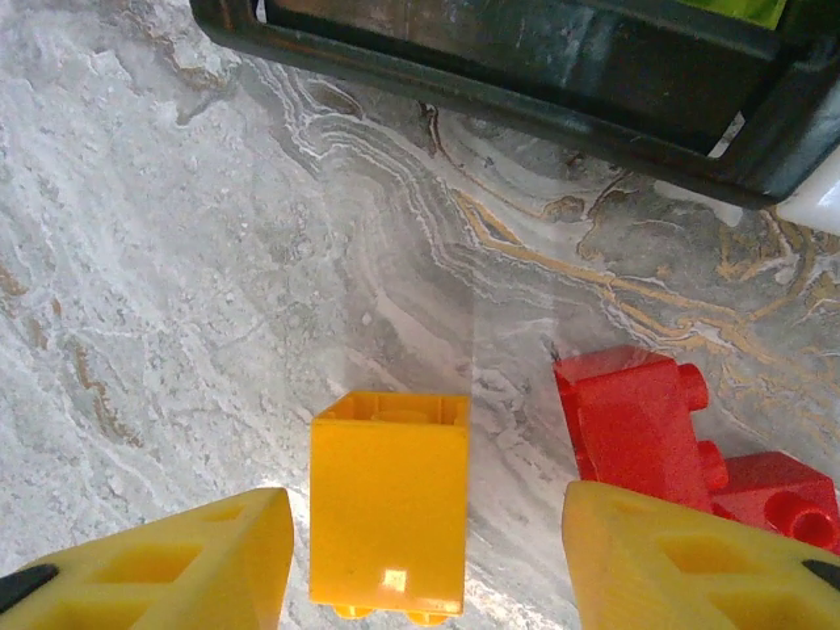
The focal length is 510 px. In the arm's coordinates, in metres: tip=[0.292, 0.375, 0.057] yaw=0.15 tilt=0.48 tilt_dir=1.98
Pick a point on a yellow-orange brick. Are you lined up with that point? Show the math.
Yellow-orange brick: pixel (389, 499)
Where the gripper would land: (431, 497)
Error right in the image: about -0.009 m
Error up in the image: about -0.001 m
Image right, in the arm's axes = (cos(yaw), sin(yaw)) = (cos(0.15), sin(0.15)) = (0.989, 0.149)
Image up, in the arm's axes = (-sin(yaw), cos(yaw)) = (-0.149, 0.989)
Move = error right * image right + error up * image up = -0.009 * (0.989, 0.149) + (-0.001) * (-0.149, 0.989) = (-0.009, -0.002) m
New position = tip + move = (0.292, 0.375) + (-0.009, -0.002) = (0.283, 0.373) m
Length of the move = sqrt((-0.009)^2 + (-0.002)^2) = 0.009 m
Lined up (within 0.02 m)? 0.009 < 0.02, so yes
